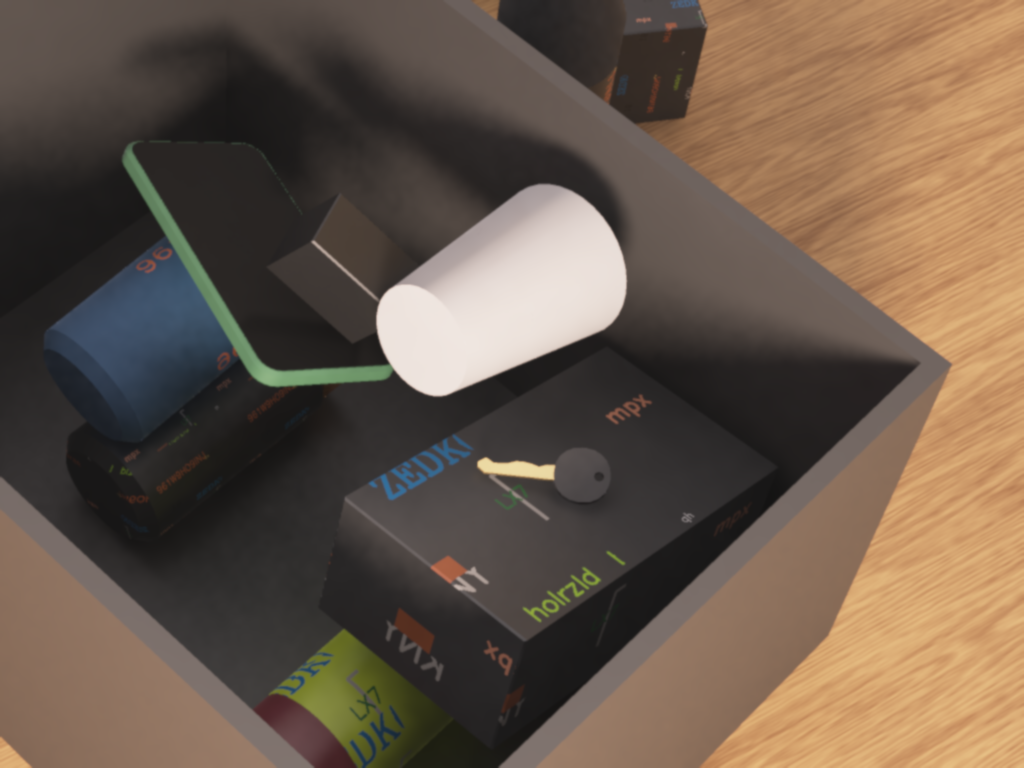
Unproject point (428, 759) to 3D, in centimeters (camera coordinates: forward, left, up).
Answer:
(100.7, 3.6, -16.3)

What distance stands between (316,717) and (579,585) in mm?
131

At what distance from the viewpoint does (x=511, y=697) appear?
889mm

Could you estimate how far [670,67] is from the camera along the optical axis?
1197 millimetres

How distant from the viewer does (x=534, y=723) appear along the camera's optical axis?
1.02m

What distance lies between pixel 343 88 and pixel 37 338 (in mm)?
194

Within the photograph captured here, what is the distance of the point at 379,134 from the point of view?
106.5 centimetres

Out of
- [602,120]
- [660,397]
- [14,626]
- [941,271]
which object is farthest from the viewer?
[941,271]

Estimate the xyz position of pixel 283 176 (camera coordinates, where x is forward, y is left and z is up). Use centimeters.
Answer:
(115.4, 11.4, 10.3)

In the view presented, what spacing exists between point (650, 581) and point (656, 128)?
36.4 cm

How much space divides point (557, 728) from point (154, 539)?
0.31 meters

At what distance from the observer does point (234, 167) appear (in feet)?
3.28

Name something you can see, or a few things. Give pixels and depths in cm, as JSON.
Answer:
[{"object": "cup", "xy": [504, 292], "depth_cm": 89.4}, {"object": "key", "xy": [563, 474], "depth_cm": 93.4}]

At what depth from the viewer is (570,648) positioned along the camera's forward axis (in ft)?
2.98

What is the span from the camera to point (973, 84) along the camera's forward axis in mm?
1272

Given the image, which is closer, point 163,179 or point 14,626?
point 14,626

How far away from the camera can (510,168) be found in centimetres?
100.5
